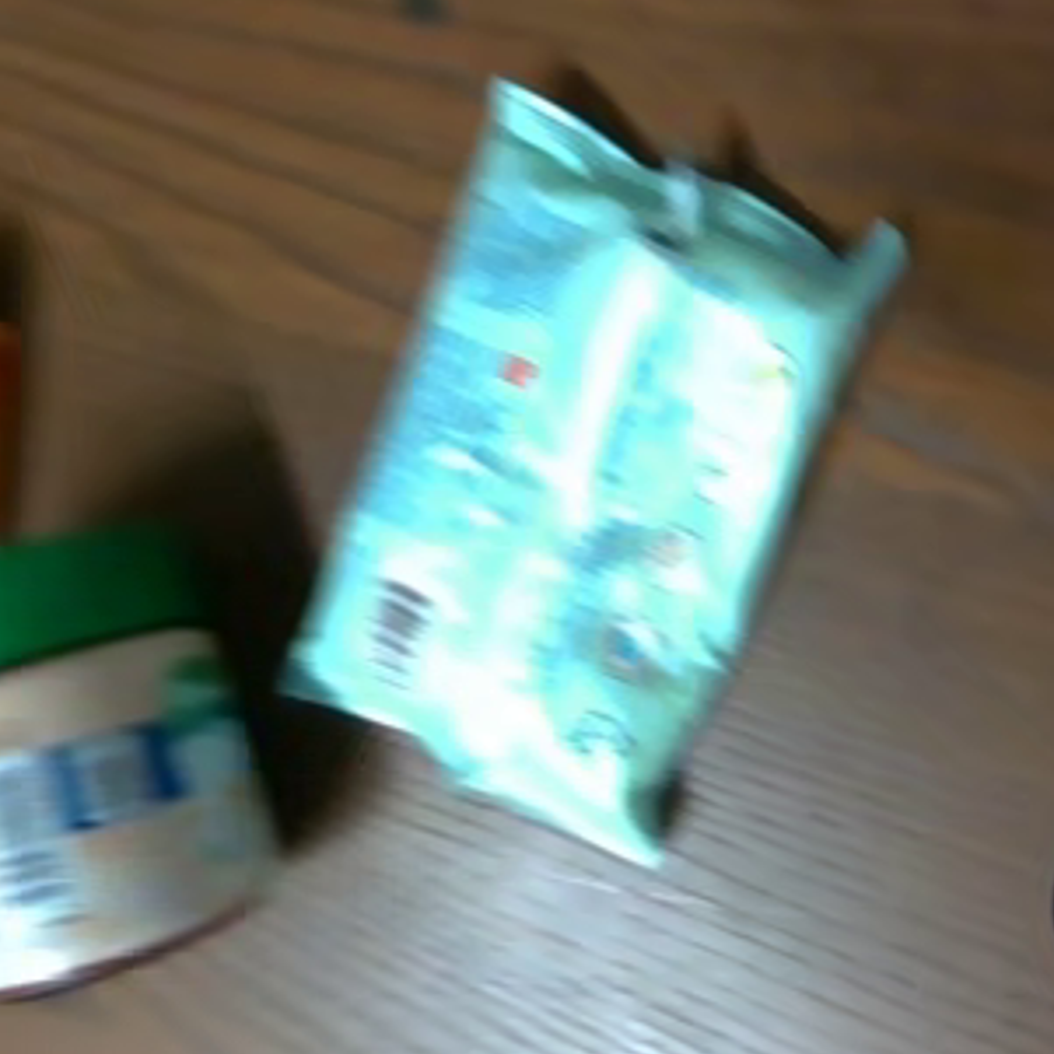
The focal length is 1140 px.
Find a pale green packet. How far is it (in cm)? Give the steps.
Location: (646, 316)
Edges: (470, 787), (698, 177)
Apparent span = sqrt((698 - 470)^2 + (787 - 177)^2) = 651 px
Real span ≈ 12.6 cm
Depth = focal length * real span / apparent span = 1140 * 12.6 / 651 = 22.1 cm
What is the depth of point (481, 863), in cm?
24.3
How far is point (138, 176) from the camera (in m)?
0.276
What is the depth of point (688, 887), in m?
0.225
